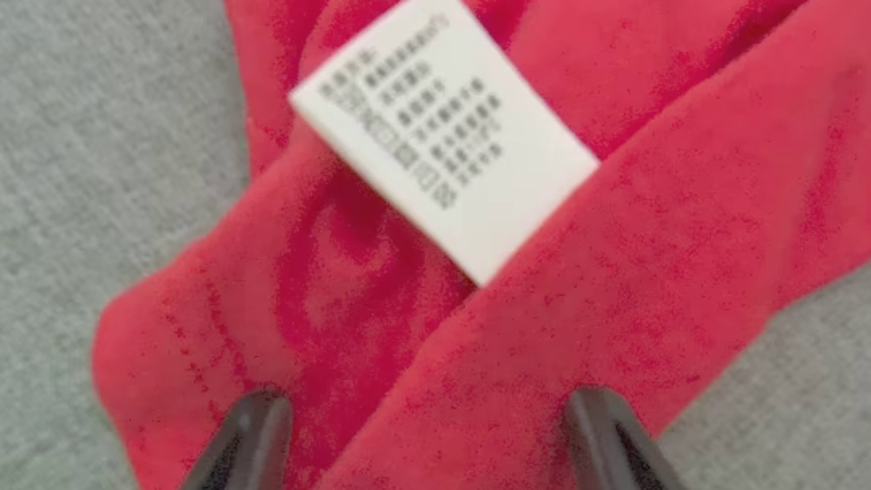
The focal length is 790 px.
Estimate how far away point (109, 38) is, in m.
0.13
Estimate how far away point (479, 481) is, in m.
0.10
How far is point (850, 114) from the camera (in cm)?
13.0
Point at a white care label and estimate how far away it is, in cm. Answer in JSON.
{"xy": [414, 102], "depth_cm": 9.6}
